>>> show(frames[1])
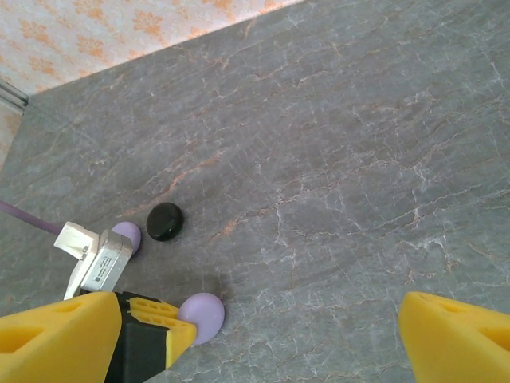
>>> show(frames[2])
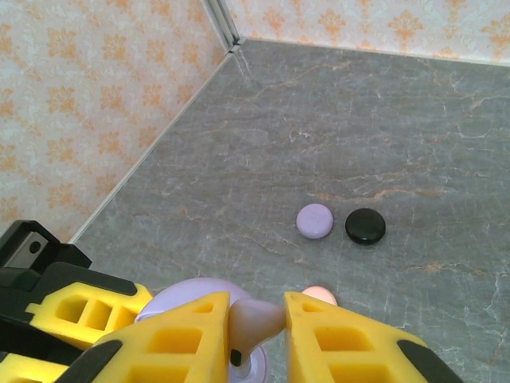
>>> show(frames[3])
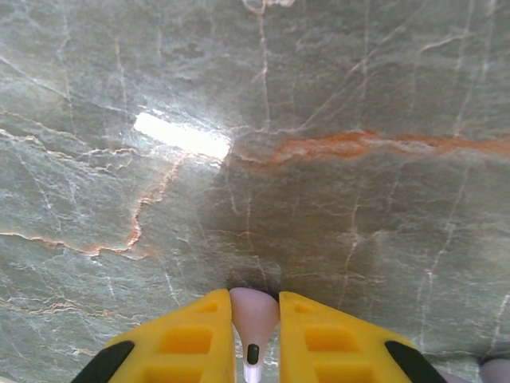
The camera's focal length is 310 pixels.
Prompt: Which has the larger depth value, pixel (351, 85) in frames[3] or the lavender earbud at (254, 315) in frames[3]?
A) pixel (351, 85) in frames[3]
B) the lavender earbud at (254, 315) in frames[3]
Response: B) the lavender earbud at (254, 315) in frames[3]

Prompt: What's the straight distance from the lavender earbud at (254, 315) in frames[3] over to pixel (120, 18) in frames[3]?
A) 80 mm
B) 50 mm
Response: A) 80 mm

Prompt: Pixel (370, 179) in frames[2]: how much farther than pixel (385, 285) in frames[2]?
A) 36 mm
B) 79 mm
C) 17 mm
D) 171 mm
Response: B) 79 mm

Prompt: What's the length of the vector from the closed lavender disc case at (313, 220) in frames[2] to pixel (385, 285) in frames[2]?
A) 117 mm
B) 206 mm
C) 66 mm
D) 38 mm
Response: A) 117 mm

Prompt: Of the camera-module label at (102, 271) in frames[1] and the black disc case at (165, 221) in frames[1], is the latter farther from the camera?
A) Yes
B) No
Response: A) Yes

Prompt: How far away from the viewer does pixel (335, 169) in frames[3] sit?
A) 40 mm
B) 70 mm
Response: B) 70 mm

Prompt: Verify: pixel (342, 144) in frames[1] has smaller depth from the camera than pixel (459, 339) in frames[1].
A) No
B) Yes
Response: A) No

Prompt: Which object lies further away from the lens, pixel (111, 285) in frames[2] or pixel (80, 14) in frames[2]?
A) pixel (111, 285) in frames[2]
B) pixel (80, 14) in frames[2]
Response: B) pixel (80, 14) in frames[2]

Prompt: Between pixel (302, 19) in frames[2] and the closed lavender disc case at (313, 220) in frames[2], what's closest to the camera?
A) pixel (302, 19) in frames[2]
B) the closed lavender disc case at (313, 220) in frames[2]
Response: B) the closed lavender disc case at (313, 220) in frames[2]

